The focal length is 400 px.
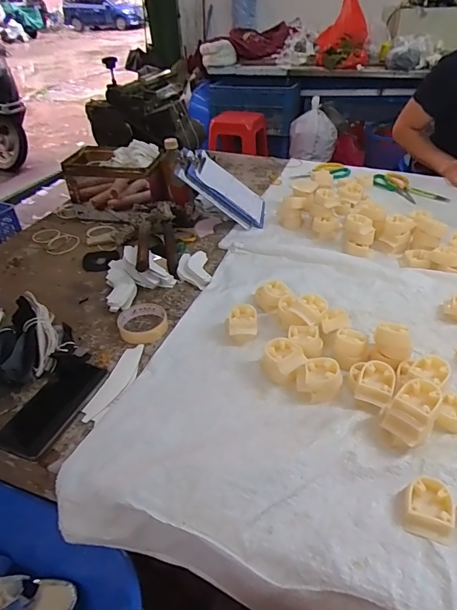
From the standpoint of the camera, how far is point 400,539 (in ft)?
1.371

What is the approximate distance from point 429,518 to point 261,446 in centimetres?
19.3

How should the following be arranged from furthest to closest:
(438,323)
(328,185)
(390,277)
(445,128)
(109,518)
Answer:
(445,128) > (328,185) > (390,277) > (438,323) > (109,518)

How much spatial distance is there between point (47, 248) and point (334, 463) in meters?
0.791

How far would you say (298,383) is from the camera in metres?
0.571

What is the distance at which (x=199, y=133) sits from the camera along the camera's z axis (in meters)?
1.204

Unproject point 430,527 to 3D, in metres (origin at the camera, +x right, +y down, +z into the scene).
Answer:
(0.211, 0.232, 0.417)

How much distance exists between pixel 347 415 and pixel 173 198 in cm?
72.3

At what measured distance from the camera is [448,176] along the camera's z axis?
1.227m

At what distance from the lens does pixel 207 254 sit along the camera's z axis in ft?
2.921

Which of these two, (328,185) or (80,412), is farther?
(328,185)

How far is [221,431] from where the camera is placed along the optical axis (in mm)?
521

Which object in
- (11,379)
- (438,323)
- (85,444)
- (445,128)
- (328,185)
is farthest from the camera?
(445,128)

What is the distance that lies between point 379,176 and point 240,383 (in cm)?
91.3

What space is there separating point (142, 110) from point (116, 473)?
98.5 cm

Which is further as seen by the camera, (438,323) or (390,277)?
(390,277)

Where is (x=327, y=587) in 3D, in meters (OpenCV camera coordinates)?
(0.097, 0.277, 0.391)

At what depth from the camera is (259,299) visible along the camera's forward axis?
735mm

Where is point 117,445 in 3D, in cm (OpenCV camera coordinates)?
(-14.2, 17.9, 50.8)

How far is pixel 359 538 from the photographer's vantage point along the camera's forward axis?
1.378 feet

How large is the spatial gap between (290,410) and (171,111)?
0.872m

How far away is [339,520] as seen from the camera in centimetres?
43.5

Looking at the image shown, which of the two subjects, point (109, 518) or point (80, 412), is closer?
point (109, 518)
